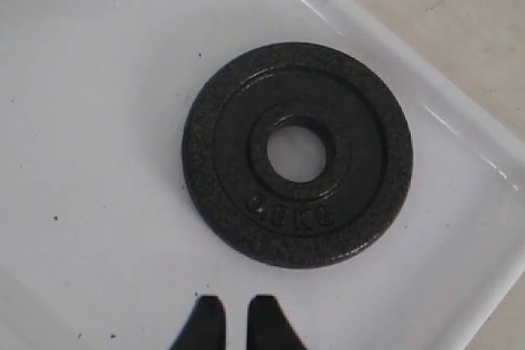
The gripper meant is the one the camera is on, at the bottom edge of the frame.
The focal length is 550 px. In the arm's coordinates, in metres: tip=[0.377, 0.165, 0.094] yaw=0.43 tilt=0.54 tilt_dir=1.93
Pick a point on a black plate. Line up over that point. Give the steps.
Black plate: pixel (299, 153)
Where the gripper would land: (227, 311)
Gap right in the image ≈ 0.028 m
Gap up in the image ≈ 0.064 m
Image right, in the arm's axes = (cos(yaw), sin(yaw)) = (cos(0.43), sin(0.43)) = (0.909, 0.417)
Image up, in the arm's axes = (-sin(yaw), cos(yaw)) = (-0.417, 0.909)
Move = gap right × image right + gap up × image up = 0.028 × (0.909, 0.417) + 0.064 × (-0.417, 0.909) = (-0.001, 0.070) m
New position = tip + move = (0.377, 0.165) + (-0.001, 0.070) = (0.376, 0.235) m
Length of the move = √((-0.001)² + 0.070²) = 0.070 m
Lined up before moving (within 0.02 m)? 0.070 ≥ 0.02, so no
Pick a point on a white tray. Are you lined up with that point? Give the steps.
White tray: pixel (36, 109)
Where the gripper would land: (227, 311)
Gap right in the image ≈ -0.080 m
Gap up in the image ≈ 0.080 m
Image right, in the arm's axes = (cos(yaw), sin(yaw)) = (cos(0.43), sin(0.43)) = (0.909, 0.417)
Image up, in the arm's axes = (-sin(yaw), cos(yaw)) = (-0.417, 0.909)
Move = gap right × image right + gap up × image up = -0.080 × (0.909, 0.417) + 0.080 × (-0.417, 0.909) = (-0.106, 0.039) m
New position = tip + move = (0.377, 0.165) + (-0.106, 0.039) = (0.271, 0.204) m
Length of the move = √((-0.106)² + 0.039²) = 0.113 m
Lined up (within 0.02 m)? 0.113 ≥ 0.02, so no
